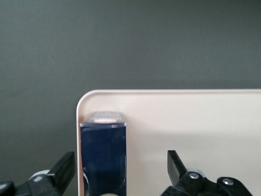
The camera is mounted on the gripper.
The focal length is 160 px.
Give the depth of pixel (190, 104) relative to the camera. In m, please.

0.284 m.

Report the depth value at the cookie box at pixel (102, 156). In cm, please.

15.5 cm.

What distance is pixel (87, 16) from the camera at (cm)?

25.4 cm.

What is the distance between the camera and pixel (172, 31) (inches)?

10.9 in.

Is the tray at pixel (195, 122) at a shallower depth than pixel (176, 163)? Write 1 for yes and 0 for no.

0

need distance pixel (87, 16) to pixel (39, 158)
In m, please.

0.240 m.

